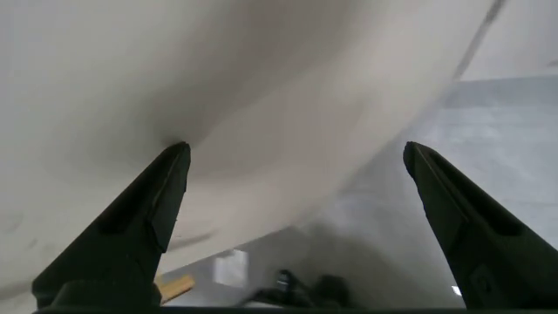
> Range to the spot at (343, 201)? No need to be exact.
70 centimetres
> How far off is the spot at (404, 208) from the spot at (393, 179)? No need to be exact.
7 centimetres
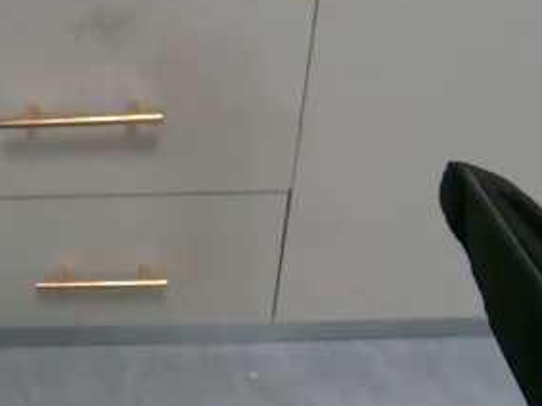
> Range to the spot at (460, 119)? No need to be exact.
62 centimetres
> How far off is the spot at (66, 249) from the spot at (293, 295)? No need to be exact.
28 centimetres
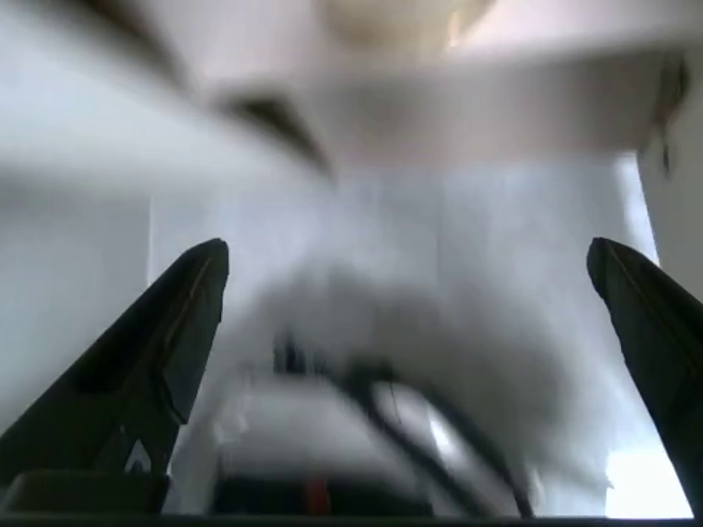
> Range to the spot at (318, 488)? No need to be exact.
52 centimetres
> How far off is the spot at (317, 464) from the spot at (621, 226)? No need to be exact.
49 centimetres
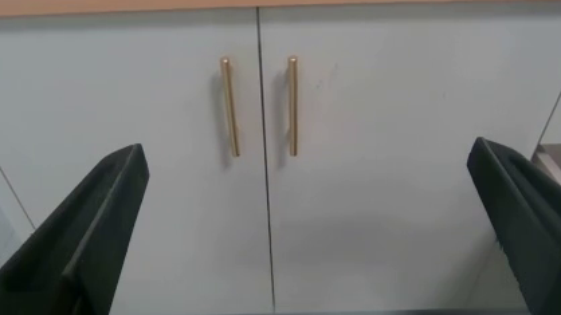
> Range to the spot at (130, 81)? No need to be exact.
55 centimetres
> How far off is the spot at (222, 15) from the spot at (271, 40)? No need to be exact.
6 centimetres
